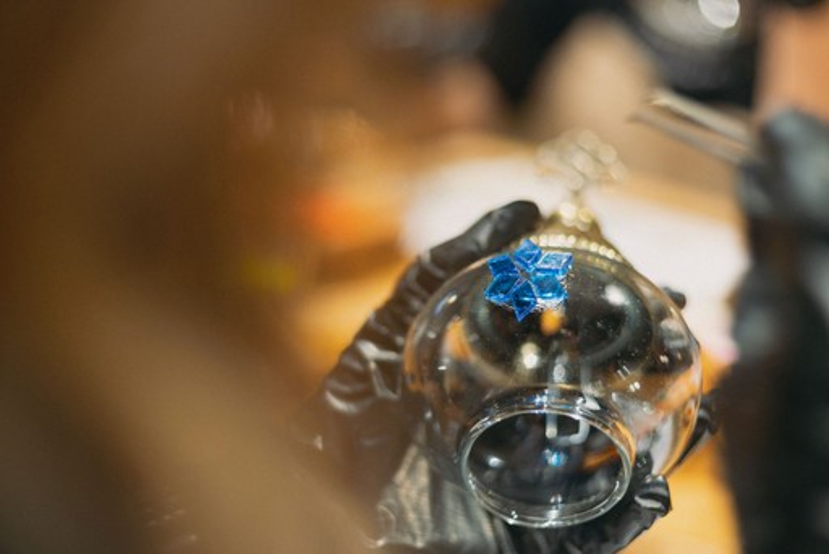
farther item, the glass rim vs the spot at (209, 472): the spot at (209, 472)
range the blue glass piece @ (528, 279) to the glass rim @ (548, 509): 4 inches
lens-to-blue glass piece @ (528, 279) distance: 22 inches
